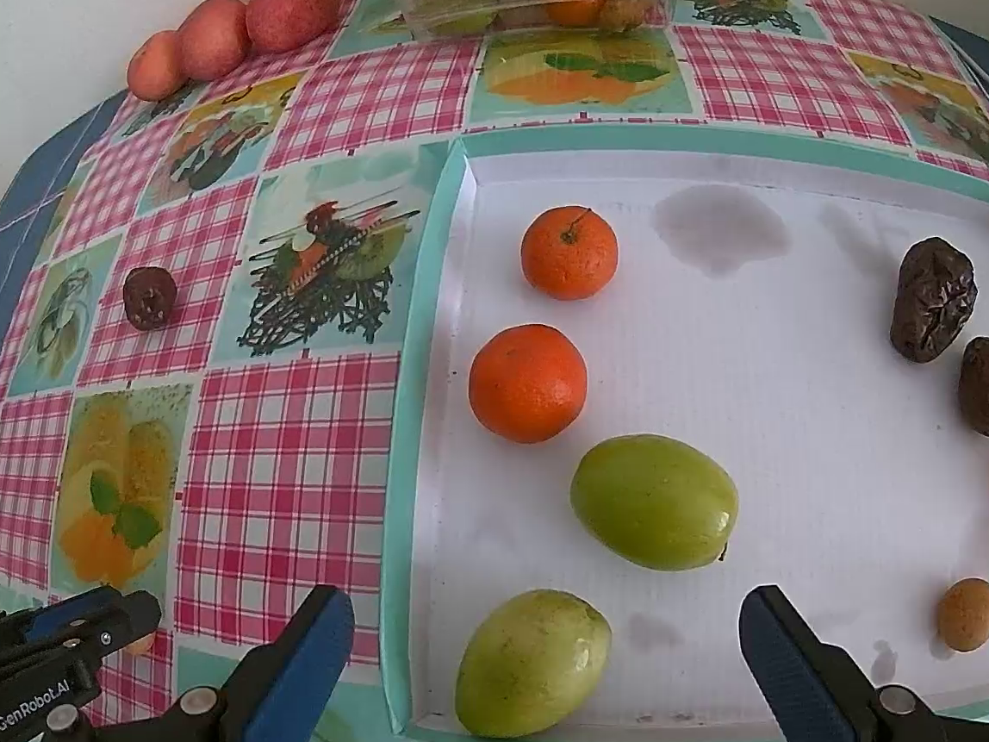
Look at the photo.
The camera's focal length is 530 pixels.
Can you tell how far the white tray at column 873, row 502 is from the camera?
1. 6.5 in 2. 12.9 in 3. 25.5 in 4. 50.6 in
1.

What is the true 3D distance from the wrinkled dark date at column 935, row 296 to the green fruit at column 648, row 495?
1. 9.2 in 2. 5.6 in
2.

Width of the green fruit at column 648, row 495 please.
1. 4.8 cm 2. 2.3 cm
1.

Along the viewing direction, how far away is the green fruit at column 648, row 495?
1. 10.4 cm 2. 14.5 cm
2.

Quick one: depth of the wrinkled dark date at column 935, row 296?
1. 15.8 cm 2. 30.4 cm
1.

